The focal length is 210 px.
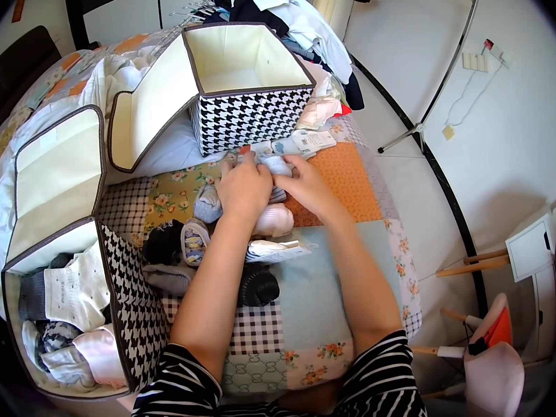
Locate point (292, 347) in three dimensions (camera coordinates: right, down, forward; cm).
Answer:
(2.3, 20.7, 27.1)

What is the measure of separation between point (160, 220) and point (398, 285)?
1.470ft

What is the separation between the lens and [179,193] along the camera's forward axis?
37.1 cm

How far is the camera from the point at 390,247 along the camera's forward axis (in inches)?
14.32

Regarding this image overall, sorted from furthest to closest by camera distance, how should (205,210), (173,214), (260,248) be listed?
1. (173,214)
2. (205,210)
3. (260,248)

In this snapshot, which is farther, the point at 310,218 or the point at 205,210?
the point at 310,218

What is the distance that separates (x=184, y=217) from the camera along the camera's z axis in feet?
1.150

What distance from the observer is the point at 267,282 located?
0.278 meters

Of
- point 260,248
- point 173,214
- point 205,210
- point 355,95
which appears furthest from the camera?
point 355,95

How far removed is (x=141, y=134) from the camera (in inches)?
12.54

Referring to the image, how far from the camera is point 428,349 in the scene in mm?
540

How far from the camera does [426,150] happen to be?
1.265m

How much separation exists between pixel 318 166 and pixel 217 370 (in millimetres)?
408

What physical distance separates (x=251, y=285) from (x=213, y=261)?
0.058m

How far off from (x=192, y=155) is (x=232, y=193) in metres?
0.160

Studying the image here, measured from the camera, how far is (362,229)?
0.373 m

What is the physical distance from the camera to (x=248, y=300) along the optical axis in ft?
0.861

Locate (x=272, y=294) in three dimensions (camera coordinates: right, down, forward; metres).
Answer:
(-0.007, 0.121, 0.283)

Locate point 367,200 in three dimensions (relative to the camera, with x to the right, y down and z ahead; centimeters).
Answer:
(18.0, -1.6, 40.6)

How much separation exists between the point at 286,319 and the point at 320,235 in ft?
0.497

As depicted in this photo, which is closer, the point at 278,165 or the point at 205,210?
the point at 205,210

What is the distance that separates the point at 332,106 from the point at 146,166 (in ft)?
1.420
